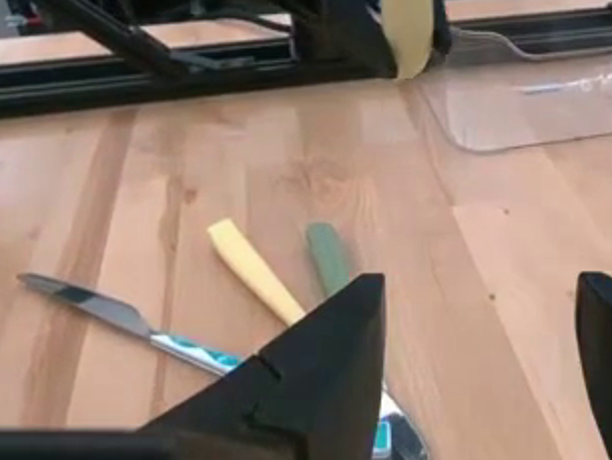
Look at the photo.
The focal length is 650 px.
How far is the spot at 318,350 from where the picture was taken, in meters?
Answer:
0.077 meters.
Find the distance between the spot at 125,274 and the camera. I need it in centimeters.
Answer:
42.5 centimeters.
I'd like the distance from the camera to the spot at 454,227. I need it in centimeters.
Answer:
42.2 centimeters.
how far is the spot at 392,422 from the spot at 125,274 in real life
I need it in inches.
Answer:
7.8 inches.
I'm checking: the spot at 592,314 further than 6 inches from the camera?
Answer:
No.
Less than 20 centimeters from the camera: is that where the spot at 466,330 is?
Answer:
No.
